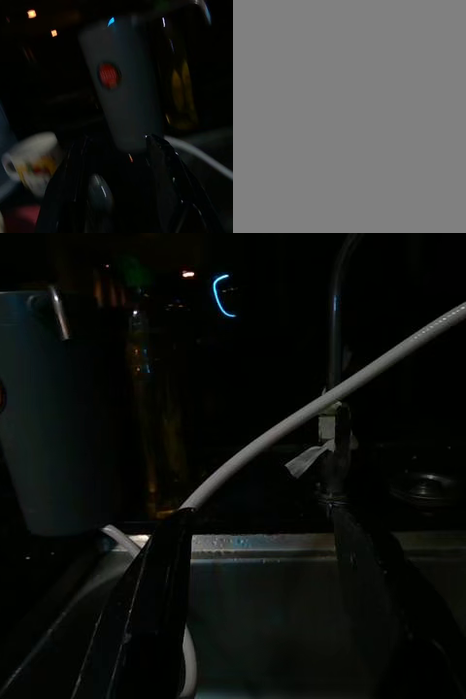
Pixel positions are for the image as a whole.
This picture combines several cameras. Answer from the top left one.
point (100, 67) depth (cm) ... 34.6
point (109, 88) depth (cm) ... 35.7
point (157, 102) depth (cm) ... 39.7
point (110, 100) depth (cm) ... 36.6
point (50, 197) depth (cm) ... 6.8
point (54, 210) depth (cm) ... 6.3
